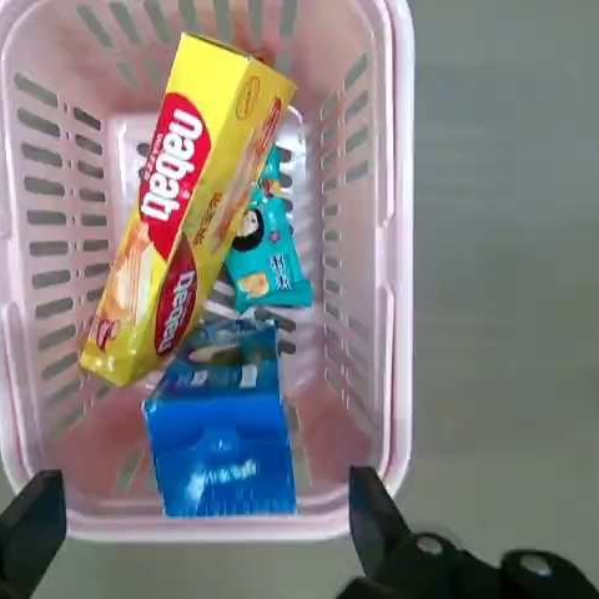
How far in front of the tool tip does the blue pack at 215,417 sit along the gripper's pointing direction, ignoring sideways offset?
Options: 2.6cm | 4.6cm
4.6cm
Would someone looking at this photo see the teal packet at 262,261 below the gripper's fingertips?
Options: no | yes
no
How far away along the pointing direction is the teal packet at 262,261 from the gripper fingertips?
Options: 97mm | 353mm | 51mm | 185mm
185mm
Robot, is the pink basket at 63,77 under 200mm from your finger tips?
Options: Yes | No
No
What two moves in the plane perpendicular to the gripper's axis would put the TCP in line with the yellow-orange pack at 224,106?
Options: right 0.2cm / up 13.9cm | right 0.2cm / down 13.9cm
right 0.2cm / up 13.9cm
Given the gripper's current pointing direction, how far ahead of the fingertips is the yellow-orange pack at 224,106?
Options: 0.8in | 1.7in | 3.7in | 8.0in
3.7in
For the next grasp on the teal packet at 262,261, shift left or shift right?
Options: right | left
right
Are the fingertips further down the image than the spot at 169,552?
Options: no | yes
no
